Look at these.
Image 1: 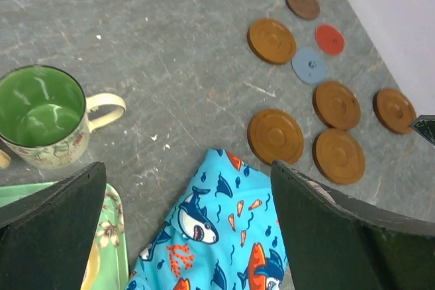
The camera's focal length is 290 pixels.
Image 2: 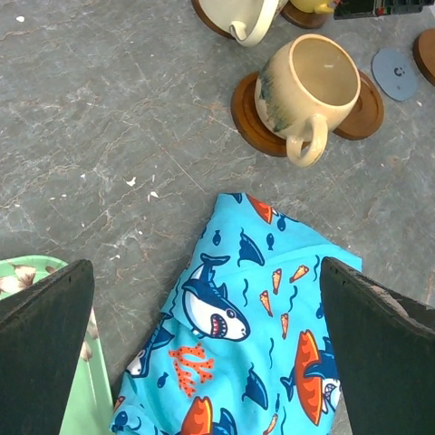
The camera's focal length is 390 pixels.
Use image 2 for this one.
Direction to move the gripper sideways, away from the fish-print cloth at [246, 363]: left.
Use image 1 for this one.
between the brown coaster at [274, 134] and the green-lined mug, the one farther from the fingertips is the brown coaster.
